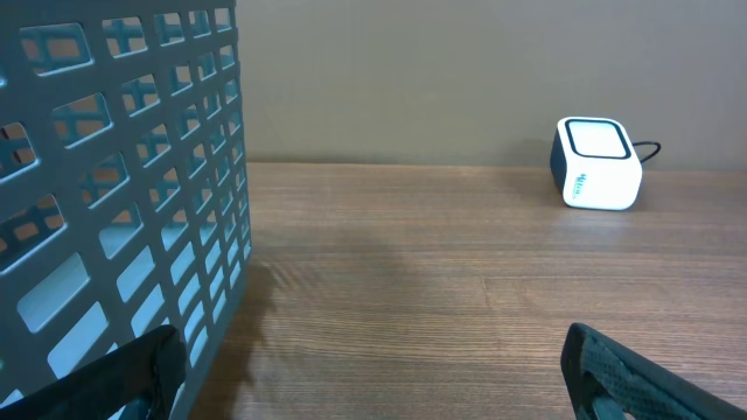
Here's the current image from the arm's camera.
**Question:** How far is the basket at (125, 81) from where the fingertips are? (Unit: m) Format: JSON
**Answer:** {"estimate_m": 0.139}

